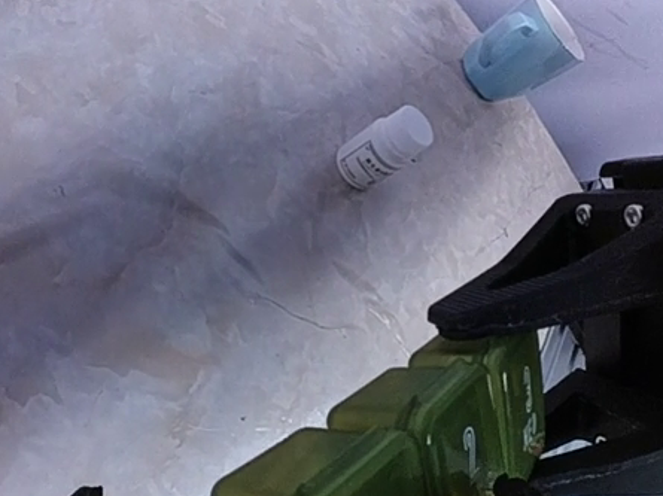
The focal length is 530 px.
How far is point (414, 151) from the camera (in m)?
0.308
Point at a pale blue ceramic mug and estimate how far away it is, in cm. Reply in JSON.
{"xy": [532, 45], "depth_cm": 42.7}
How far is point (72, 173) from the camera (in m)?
0.234
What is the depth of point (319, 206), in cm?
32.0
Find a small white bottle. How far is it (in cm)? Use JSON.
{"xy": [397, 137], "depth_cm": 30.4}
